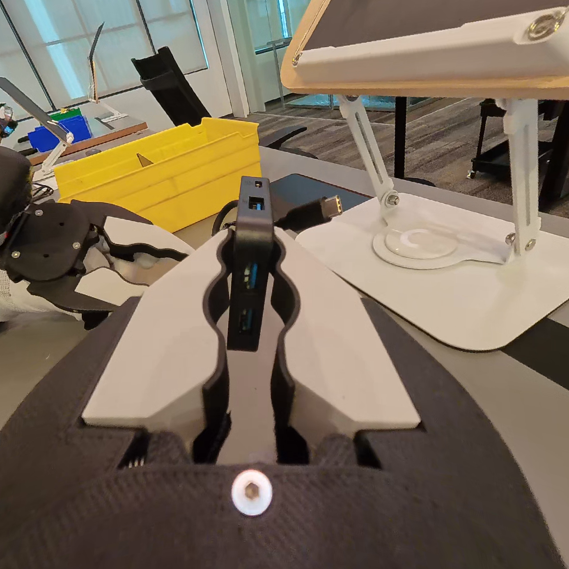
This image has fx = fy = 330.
Checking the spot at pixel <466, 181> against the spot at pixel <154, 417>, the one with less depth is the spot at pixel <154, 417>.
Comparing how far the spot at pixel <253, 52> and the spot at pixel <415, 308> are from the camera, the nearer is the spot at pixel <415, 308>.
Measured point to point, the spot at pixel <253, 52> and the spot at pixel <329, 114> are 6 ft apart.
Of the spot at pixel <502, 312> and the spot at pixel <329, 114>, the one farther from the camera is the spot at pixel <329, 114>.
The z-distance from the camera to the spot at pixel <423, 99> is 12 ft.
The distance from the spot at pixel <466, 181> to the spot at pixel <502, 312> is 7 ft.
